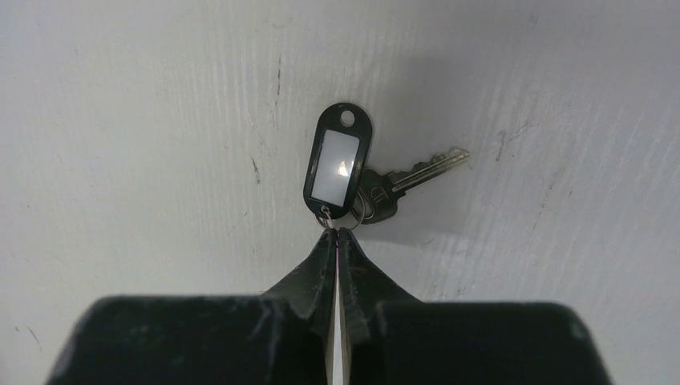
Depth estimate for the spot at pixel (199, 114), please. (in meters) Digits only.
0.153
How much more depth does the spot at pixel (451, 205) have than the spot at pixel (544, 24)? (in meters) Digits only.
0.032
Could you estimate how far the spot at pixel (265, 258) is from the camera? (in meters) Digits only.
0.177
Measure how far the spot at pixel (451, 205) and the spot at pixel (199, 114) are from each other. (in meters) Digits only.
0.115
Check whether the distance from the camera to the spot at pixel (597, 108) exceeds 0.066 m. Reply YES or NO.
YES
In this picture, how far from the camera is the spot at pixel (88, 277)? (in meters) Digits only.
0.223
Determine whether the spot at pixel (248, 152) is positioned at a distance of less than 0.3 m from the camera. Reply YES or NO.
YES
